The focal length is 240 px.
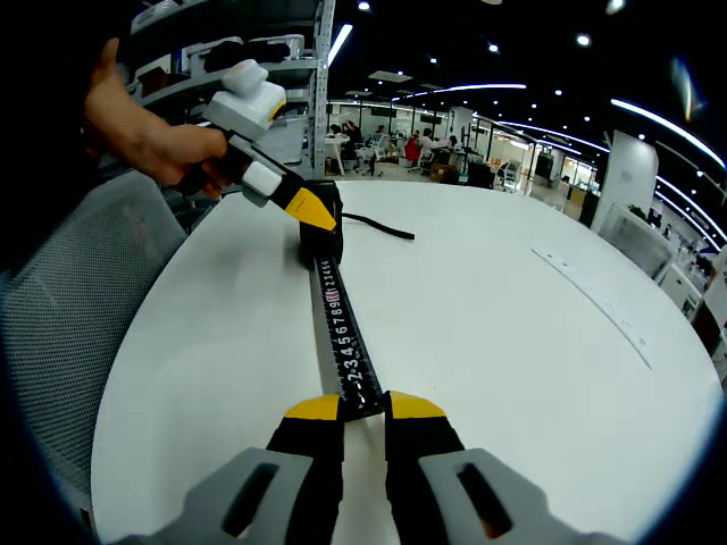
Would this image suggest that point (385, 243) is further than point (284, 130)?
No

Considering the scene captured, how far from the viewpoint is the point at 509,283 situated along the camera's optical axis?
0.833ft

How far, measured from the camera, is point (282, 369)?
0.495 ft

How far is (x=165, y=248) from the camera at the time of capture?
0.272 meters

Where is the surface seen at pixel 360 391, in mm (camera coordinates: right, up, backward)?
(-3, -58, -117)

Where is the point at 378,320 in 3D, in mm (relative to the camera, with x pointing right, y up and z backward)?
(10, -33, -197)

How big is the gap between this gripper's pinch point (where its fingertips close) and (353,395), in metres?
0.015

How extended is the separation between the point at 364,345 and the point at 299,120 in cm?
127.5

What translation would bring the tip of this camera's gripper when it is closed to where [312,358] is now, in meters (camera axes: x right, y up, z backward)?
(-0.042, 0.007, -0.036)

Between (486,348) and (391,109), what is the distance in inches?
262.21

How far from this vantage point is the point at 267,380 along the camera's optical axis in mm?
142

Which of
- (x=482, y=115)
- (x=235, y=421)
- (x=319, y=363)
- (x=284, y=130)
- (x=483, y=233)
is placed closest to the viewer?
(x=235, y=421)

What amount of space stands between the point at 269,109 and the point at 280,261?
0.169 metres

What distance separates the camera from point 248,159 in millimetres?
178

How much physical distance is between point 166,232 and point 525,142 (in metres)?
7.448

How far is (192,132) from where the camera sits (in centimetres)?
13.7

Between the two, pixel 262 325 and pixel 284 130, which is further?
pixel 284 130

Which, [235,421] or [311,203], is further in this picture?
[311,203]

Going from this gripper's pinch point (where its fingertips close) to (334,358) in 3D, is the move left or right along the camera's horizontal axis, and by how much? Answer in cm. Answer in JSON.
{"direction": "left", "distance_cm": 2.4}

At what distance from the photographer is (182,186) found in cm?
17.7

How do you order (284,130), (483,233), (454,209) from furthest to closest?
(284,130), (454,209), (483,233)

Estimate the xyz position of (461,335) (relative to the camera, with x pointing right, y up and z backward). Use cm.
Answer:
(7.9, -4.6, -18.6)

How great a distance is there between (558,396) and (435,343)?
118 millimetres

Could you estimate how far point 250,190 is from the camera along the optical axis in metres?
0.196

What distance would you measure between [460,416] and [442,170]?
190.39 inches

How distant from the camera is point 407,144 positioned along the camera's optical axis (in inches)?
190.17

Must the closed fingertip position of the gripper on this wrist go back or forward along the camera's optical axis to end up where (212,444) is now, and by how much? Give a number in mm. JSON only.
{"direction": "back", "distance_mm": 29}
